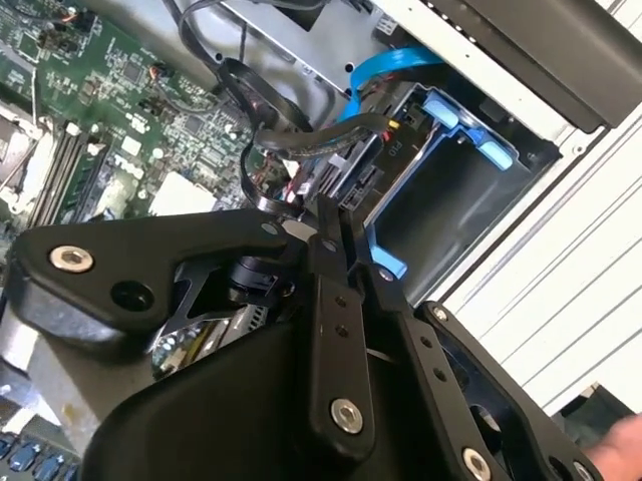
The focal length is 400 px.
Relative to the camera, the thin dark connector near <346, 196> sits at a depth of 20 cm.
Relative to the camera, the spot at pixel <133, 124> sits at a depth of 32 cm.
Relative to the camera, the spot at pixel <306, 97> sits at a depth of 31 cm.
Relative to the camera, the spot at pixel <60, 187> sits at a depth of 33 cm.
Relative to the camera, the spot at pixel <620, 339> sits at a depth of 40 cm.
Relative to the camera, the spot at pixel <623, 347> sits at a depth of 40 cm.
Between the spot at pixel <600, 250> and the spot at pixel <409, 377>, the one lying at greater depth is the spot at pixel <600, 250>.
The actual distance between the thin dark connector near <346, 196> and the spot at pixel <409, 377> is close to 12 cm.
